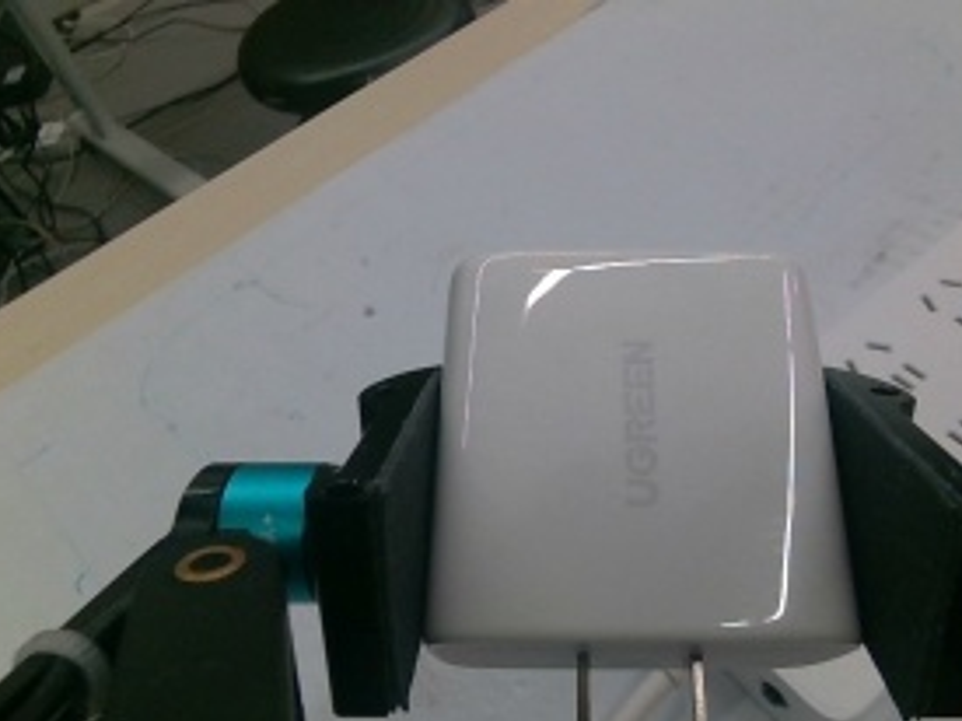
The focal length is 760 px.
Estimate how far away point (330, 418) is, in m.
0.30
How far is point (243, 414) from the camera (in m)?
0.30
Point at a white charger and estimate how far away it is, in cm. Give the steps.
Location: (645, 544)
Edges: (436, 526), (842, 533)
Size in the image = √((842 - 436)² + (533 - 526)²) = 406 px
Physical size ≈ 4.8 cm
Depth = focal length · physical size / size in the image = 760 · 4.8 / 406 = 9.0 cm
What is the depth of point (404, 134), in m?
0.40
